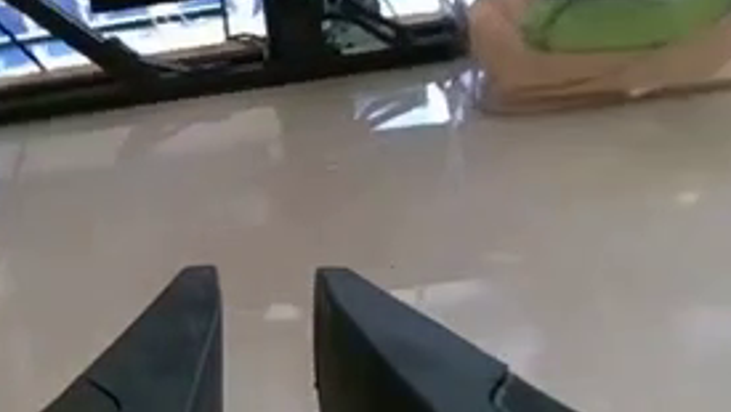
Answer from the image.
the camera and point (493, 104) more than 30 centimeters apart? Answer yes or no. Yes.
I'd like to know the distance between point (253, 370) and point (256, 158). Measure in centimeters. Between point (253, 370) and point (256, 158), the distance is 24.6 centimeters.
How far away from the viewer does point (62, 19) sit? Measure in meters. Point (62, 19) has a depth from the camera of 0.702 meters.
